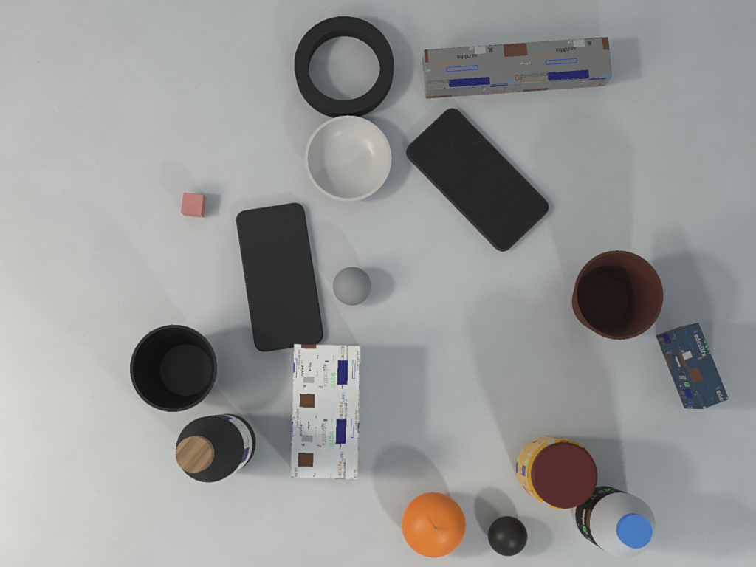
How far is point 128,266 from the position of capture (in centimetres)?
120.4

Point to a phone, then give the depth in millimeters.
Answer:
(279, 277), 1196 millimeters

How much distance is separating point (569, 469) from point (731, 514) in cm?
22.0

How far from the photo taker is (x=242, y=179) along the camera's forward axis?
1.214 metres

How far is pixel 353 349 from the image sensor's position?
112.2 centimetres

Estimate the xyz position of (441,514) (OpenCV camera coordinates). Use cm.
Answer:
(6.3, 22.7, 112.6)

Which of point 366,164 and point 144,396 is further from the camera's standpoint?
point 366,164

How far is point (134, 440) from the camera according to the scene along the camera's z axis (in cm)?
118.7

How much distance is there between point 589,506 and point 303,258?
1.251 feet

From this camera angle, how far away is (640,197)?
121.7 centimetres

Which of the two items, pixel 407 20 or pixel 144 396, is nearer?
pixel 144 396

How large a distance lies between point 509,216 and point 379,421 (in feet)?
0.830

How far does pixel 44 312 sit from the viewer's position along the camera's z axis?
3.931 ft

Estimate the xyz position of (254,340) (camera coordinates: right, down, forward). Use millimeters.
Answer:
(-128, 59, 1191)

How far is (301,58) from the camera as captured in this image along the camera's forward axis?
1.203 m

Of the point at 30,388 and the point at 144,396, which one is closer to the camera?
the point at 144,396

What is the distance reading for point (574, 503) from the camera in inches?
42.49

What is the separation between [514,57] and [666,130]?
18.3 cm
